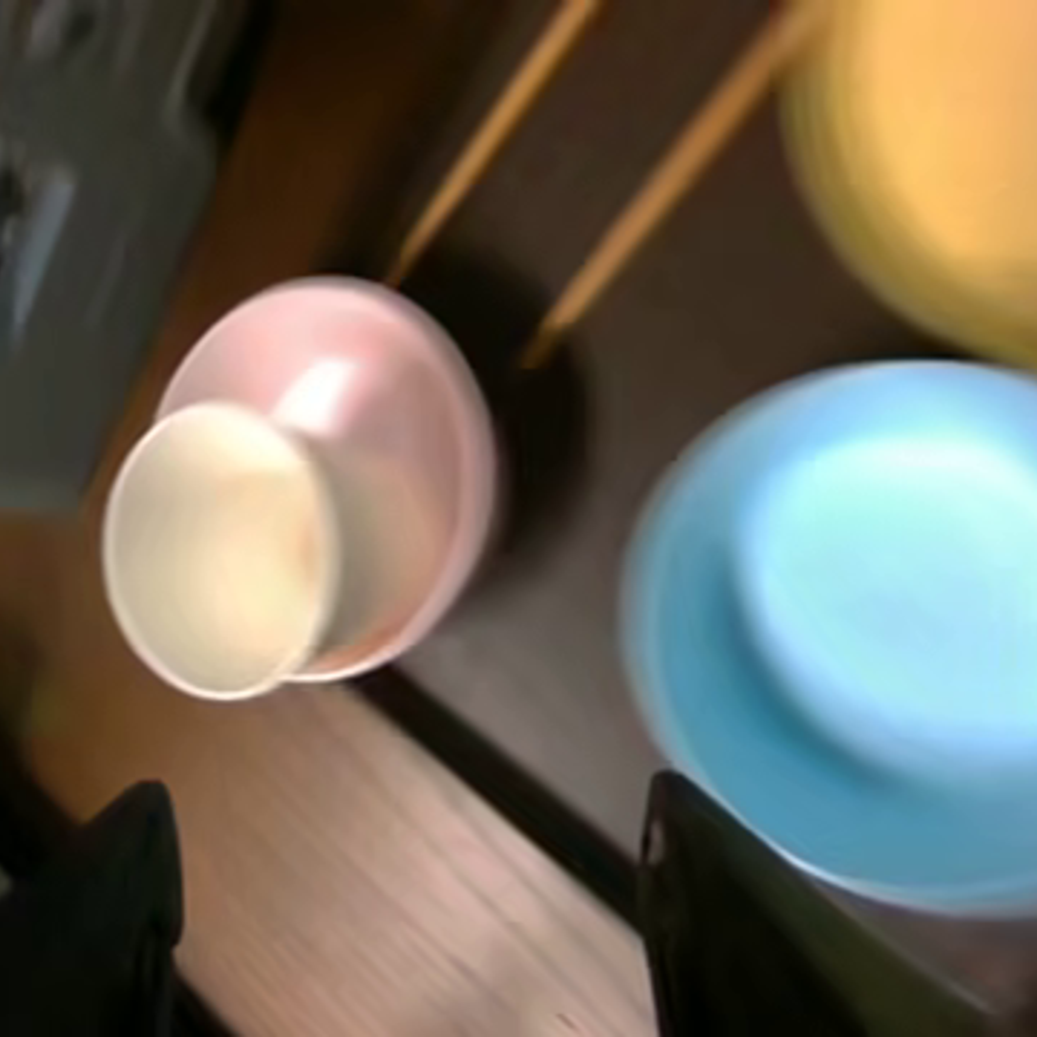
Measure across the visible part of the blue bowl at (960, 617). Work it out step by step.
Actual size ≈ 11.9 cm
Opposite edges: (957, 364), (957, 911)
Apparent size = 911 − 364 = 547 px
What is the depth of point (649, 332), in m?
0.279
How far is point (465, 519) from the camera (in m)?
0.257
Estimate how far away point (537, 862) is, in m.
0.293
